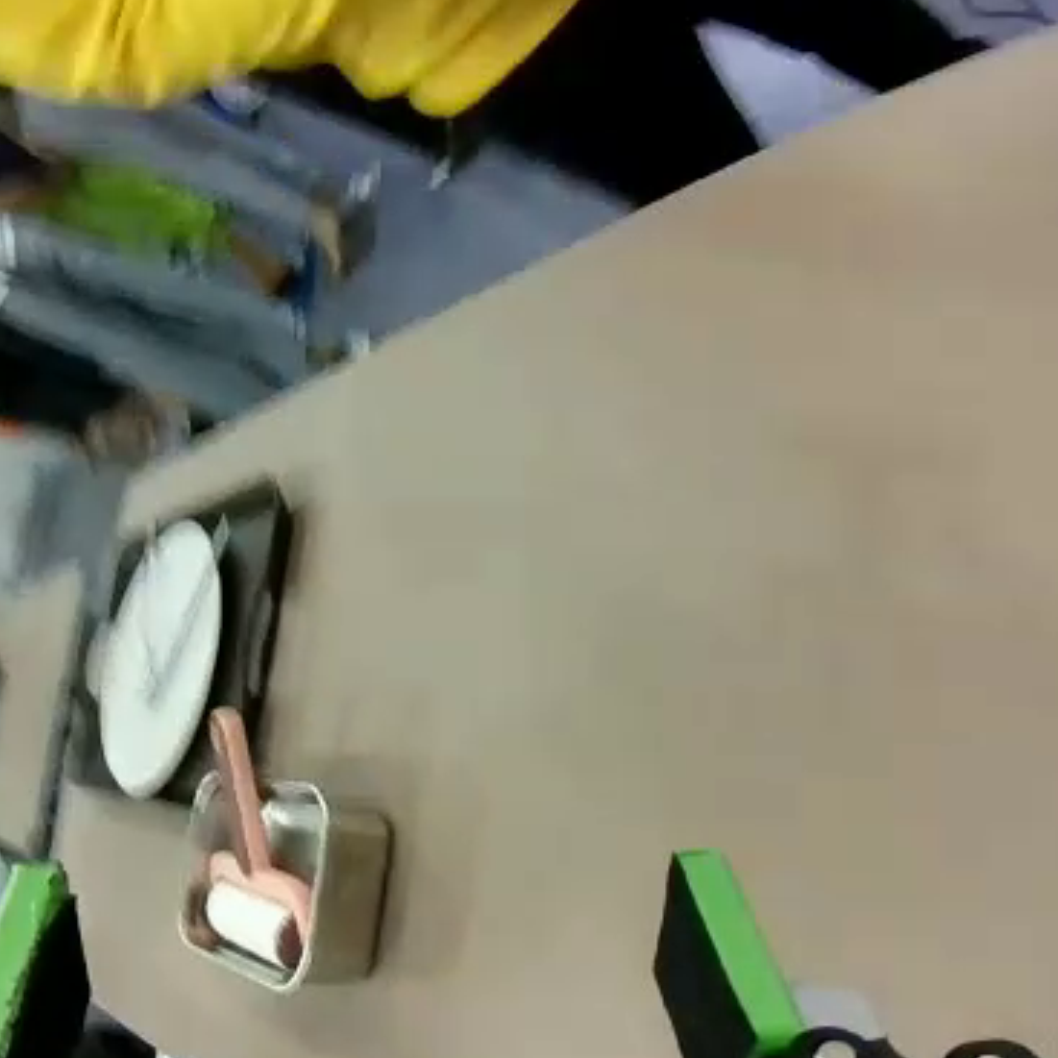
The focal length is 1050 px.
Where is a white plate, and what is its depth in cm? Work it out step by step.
Pixel: (165, 629)
Edges: (131, 792), (189, 522)
Size in pixels = √((189 - 131)² + (792 - 522)²) = 276 px
Real size ≈ 26.3 cm
Distance from the camera = focal length · real size / size in pixels = 1050 · 26.3 / 276 = 100.1 cm
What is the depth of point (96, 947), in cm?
98.9
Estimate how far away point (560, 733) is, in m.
0.541
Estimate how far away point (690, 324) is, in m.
0.531
